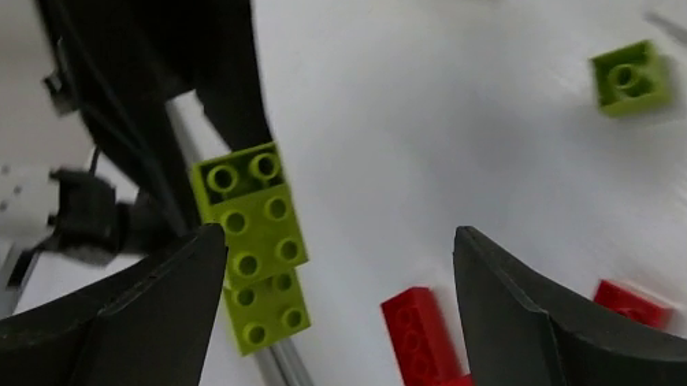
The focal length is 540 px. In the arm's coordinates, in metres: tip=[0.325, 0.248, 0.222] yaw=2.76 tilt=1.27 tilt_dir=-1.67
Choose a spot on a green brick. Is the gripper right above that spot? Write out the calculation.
Green brick: pixel (630, 74)
Spot straight below the gripper: (605, 280)
Error right in the picture ≈ 0.033 m
Error up in the picture ≈ 0.106 m
Picture right, in the arm's axes = (cos(yaw), sin(yaw)) = (cos(2.76), sin(2.76)) = (-0.928, 0.372)
Picture up, in the arm's axes = (-sin(yaw), cos(yaw)) = (-0.372, -0.928)
Move = error right × picture right + error up × picture up = 0.033 × (-0.928, 0.372) + 0.106 × (-0.372, -0.928) = (-0.070, -0.086) m
New position = tip + move = (0.325, 0.248) + (-0.070, -0.086) = (0.255, 0.162) m
Length of the move = √((-0.070)² + (-0.086)²) = 0.111 m
Lined up (within 0.02 m)? 0.111 ≥ 0.02, so no
